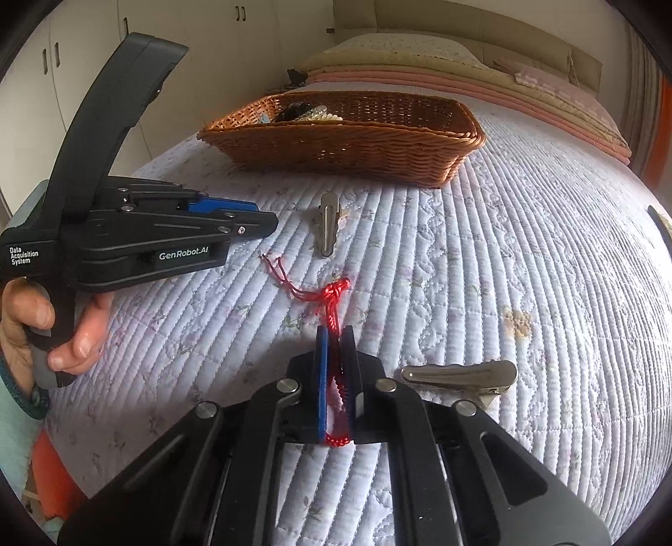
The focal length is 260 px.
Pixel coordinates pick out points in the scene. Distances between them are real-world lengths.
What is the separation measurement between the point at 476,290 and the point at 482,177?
173 millimetres

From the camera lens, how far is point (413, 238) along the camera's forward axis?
174 mm

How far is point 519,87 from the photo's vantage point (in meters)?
0.668

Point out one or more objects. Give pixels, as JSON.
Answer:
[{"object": "red cord", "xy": [334, 302]}]

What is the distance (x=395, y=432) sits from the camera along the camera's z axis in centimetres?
6.0

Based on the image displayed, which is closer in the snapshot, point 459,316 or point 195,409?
point 195,409

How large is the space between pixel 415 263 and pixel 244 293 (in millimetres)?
108

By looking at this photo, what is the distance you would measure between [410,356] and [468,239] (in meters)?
0.105

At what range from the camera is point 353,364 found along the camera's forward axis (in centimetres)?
9.1

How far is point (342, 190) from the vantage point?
0.730ft

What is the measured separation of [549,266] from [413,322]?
0.129m

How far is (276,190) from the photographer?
0.230 meters

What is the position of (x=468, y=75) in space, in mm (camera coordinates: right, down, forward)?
(564, -833, 739)

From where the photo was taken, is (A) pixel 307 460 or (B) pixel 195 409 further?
(A) pixel 307 460

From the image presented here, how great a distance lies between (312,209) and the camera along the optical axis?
20.3 cm

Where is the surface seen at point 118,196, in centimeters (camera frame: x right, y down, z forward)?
(-12.6, -4.5, 10.6)

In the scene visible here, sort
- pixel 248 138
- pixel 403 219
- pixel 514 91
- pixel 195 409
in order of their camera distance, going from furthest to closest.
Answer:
pixel 514 91 > pixel 248 138 > pixel 403 219 > pixel 195 409

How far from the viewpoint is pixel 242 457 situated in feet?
0.154
